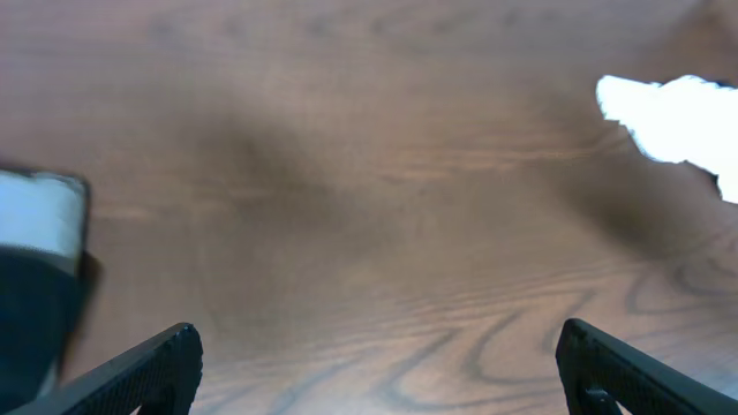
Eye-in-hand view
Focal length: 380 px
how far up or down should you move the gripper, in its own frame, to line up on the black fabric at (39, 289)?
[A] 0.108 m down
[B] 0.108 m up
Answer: [A] 0.108 m down
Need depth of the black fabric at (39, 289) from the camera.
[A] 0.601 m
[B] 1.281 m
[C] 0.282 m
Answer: [C] 0.282 m
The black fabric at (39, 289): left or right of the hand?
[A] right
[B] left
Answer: [B] left
